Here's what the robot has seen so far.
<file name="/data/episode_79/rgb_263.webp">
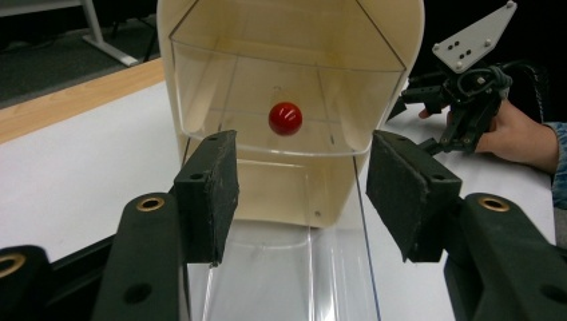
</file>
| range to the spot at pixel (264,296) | 217 mm |
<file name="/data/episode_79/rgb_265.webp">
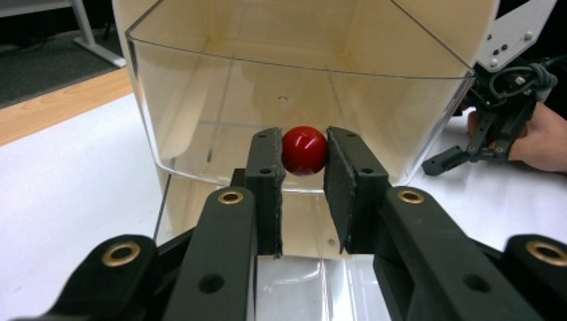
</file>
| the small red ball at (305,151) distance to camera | 105 mm |
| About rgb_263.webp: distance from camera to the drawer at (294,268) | 237 mm |
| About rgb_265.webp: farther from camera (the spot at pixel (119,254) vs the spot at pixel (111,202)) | The spot at pixel (111,202) |
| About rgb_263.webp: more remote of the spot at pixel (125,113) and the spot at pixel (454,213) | The spot at pixel (125,113) |
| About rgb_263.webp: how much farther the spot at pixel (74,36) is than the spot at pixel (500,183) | 1650 mm |
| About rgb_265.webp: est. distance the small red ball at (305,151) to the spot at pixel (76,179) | 238 mm |
